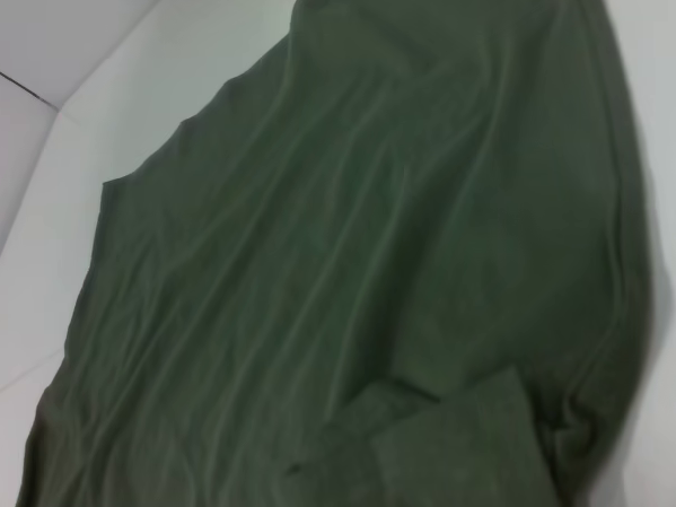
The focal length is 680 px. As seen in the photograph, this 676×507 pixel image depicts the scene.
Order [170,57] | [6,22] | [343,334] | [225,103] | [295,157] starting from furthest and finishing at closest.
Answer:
[6,22], [170,57], [225,103], [295,157], [343,334]

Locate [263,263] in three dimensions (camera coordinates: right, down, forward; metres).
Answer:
(-0.047, 0.006, 0.427)

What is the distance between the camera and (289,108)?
20.03 inches

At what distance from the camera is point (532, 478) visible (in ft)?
0.734

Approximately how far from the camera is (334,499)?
28.3cm

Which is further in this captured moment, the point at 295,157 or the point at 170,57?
the point at 170,57

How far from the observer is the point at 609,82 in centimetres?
28.3

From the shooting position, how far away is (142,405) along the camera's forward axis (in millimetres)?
452

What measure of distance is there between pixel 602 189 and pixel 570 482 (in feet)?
0.352

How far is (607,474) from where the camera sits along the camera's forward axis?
21.0 cm

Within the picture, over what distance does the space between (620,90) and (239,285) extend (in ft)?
0.828

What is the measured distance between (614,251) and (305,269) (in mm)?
190

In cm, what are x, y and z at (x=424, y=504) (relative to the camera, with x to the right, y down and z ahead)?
(3.2, 9.1, 24.9)

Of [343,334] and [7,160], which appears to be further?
[7,160]

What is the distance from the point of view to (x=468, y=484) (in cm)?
23.9

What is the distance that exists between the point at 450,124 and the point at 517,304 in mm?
123

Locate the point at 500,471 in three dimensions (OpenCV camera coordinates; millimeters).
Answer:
(55, 74, 233)

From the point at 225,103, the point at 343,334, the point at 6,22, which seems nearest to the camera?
the point at 343,334

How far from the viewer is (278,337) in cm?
37.5

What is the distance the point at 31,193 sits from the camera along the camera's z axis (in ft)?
3.447

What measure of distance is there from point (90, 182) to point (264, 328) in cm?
52.5

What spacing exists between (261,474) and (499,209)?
16.8 centimetres

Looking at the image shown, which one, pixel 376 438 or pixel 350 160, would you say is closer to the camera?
pixel 376 438
